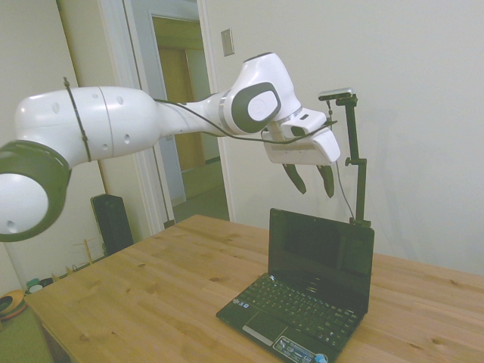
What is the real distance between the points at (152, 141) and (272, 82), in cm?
26.0
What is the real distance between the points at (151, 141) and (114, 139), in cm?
6.3
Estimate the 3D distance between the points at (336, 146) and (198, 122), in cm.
28.8
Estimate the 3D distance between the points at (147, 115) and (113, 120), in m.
0.051
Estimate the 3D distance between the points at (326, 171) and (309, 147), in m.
0.070
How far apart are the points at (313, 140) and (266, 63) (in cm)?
17.4
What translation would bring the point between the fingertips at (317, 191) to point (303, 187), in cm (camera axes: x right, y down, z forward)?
-2.7, -0.9, 2.9
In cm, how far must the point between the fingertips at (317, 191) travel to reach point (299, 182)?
5.0
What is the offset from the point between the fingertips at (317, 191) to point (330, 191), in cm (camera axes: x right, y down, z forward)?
1.7, -0.2, -4.9
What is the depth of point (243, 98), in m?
0.540
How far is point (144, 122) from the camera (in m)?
0.448
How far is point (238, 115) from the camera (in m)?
0.545
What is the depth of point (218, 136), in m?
0.669
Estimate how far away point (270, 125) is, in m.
0.635
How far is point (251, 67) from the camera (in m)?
0.571
